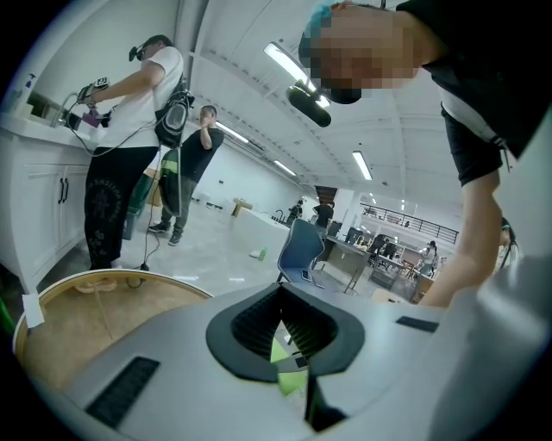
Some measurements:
Depth estimate for the spot at pixel x=186, y=256, please. 1.20 metres
What's the camera's distance to the spot at pixel x=197, y=156? 1.16 metres
Does the spot at pixel x=250, y=206 lie beyond 10 metres of the camera? (yes/no) no
Between the spot at pixel x=267, y=110 and the spot at pixel x=349, y=236, which is further from where the shot was taken? the spot at pixel x=349, y=236
Compute the norm of the vector from the spot at pixel x=197, y=156 to the spot at pixel x=323, y=185. 4.43 metres
Find the distance between the spot at pixel x=216, y=177 and the spot at pixel x=267, y=110. 2.92 metres
Depth reading at the spot at pixel x=216, y=177? 4.36 metres
